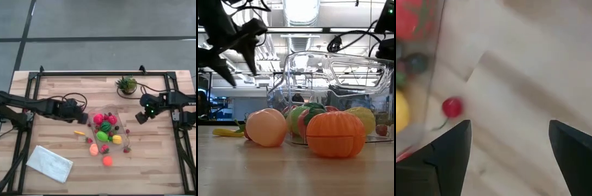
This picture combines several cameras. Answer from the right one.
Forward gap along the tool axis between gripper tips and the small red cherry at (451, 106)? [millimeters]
The along-axis distance from the fingertips to the small red cherry at (451, 106) works out to 82 mm.

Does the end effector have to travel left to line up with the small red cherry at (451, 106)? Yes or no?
Yes.

